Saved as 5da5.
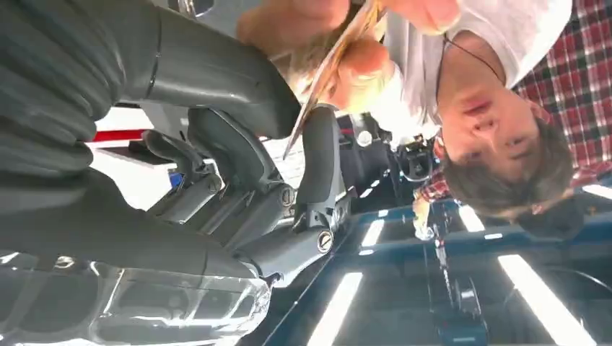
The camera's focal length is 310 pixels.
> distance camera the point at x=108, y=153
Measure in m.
1.158 meters
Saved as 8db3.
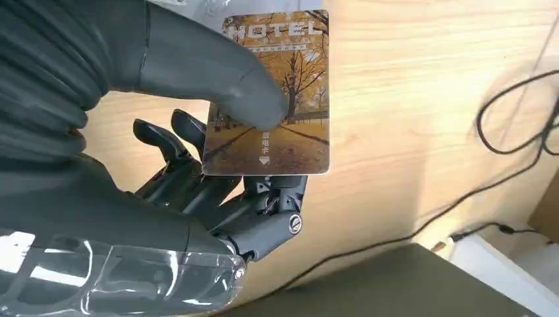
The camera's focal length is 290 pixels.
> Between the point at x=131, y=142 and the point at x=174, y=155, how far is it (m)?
0.115 meters
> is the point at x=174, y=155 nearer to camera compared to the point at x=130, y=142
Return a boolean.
True
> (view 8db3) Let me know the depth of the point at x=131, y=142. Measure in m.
0.252 meters
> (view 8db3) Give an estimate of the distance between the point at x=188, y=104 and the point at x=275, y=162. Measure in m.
0.159 meters
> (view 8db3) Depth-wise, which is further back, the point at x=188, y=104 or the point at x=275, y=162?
The point at x=188, y=104
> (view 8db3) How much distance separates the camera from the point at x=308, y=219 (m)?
0.378 meters
